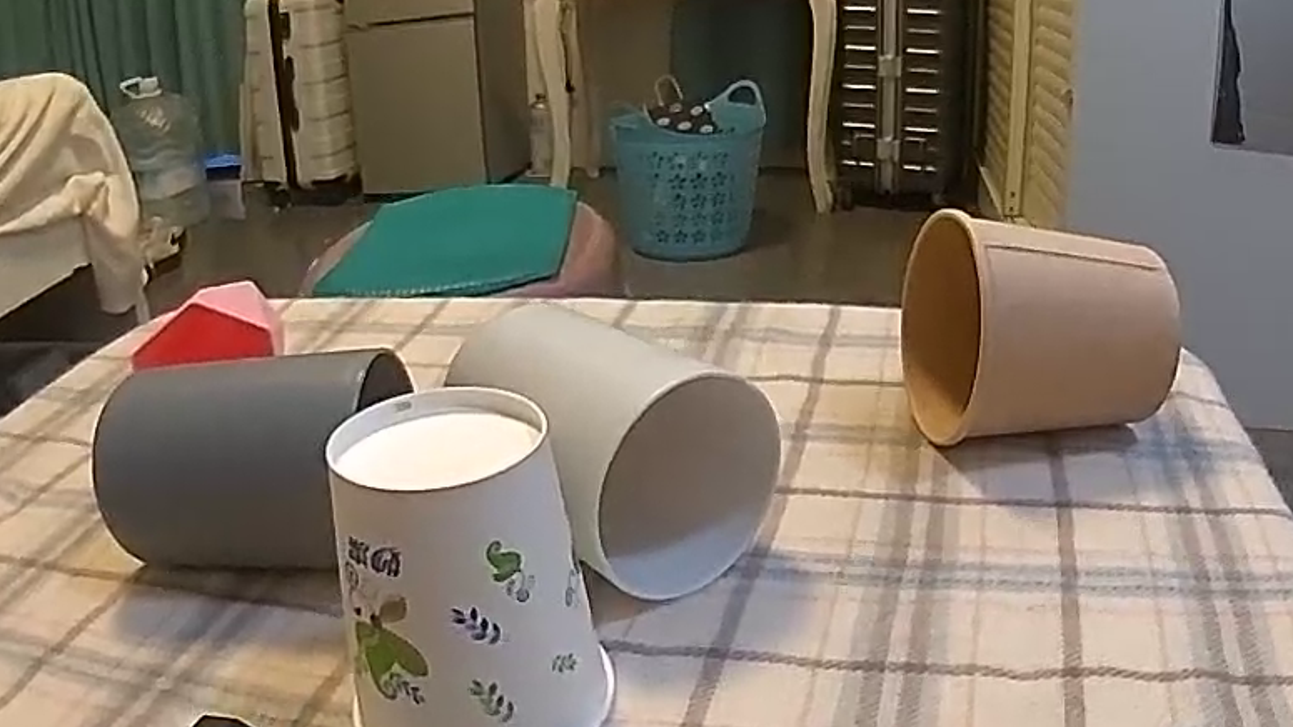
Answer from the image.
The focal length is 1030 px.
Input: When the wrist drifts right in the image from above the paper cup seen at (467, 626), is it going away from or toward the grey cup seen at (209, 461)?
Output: away from
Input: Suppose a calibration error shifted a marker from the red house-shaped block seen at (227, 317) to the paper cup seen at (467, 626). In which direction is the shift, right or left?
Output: right
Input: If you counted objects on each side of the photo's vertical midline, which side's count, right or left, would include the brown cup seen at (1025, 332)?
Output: right
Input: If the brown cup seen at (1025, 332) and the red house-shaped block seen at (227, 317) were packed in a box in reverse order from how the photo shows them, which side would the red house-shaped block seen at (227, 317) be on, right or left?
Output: right
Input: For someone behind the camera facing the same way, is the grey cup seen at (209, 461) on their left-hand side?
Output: yes
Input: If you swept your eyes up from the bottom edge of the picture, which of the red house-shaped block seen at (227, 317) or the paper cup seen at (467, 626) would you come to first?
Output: the paper cup
